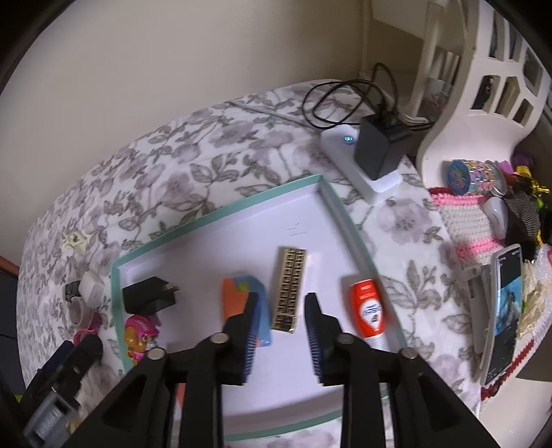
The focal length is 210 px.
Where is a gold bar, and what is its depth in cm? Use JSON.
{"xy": [289, 286], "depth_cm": 19.6}
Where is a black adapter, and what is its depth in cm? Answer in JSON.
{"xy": [375, 155], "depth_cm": 18.2}
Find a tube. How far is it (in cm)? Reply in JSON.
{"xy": [367, 310], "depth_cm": 17.2}
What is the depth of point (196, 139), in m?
0.321
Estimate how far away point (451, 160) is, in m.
0.235
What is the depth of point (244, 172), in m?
0.275
